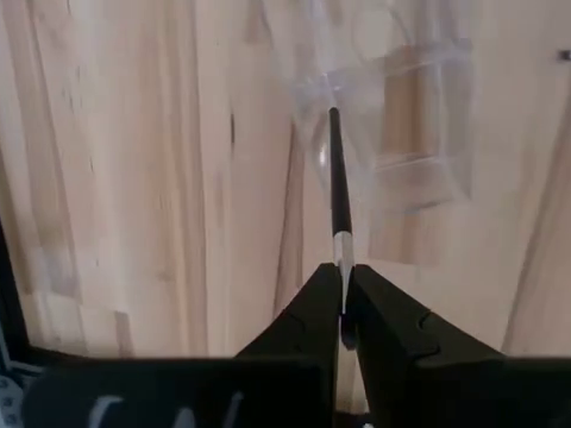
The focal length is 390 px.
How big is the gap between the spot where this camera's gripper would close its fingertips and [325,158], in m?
0.135

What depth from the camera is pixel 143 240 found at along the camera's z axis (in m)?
0.289

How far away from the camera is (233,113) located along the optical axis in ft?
0.787

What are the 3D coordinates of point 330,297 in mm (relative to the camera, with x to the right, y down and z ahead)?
(10, 18, 82)

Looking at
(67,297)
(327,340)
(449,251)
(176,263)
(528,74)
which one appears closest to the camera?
(327,340)

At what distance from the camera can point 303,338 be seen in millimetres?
64

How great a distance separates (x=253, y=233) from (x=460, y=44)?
6.52 inches

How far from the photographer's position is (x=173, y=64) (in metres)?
0.241

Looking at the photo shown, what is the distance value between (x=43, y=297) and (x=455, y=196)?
13.18 inches

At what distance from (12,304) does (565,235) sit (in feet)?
1.370

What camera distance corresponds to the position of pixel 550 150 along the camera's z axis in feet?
0.643

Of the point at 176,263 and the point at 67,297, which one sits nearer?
the point at 176,263

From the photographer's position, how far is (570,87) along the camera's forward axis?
0.185m

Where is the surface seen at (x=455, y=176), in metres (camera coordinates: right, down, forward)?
(0.097, -0.021, 0.214)

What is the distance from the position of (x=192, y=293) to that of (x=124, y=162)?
4.14 inches

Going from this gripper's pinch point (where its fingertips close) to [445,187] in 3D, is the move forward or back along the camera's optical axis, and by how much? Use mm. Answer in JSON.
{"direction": "forward", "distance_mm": 109}

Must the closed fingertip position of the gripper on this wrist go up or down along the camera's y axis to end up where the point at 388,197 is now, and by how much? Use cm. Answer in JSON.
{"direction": "up", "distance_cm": 3.0}

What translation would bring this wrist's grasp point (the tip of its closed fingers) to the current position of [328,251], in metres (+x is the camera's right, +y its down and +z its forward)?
(0.011, 0.004, 0.142)

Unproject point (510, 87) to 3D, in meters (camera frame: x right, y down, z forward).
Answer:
(0.118, -0.066, 0.193)

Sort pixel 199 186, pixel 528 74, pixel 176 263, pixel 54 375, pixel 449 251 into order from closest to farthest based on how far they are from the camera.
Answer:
pixel 54 375
pixel 528 74
pixel 449 251
pixel 199 186
pixel 176 263

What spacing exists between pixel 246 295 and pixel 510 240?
17.7 centimetres

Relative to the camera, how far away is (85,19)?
24.8 cm

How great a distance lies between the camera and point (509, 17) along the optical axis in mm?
184

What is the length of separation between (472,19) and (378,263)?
14.6cm

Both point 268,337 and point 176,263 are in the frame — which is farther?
point 176,263

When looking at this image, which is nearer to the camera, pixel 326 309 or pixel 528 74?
pixel 326 309

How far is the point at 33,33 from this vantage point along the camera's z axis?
261 mm
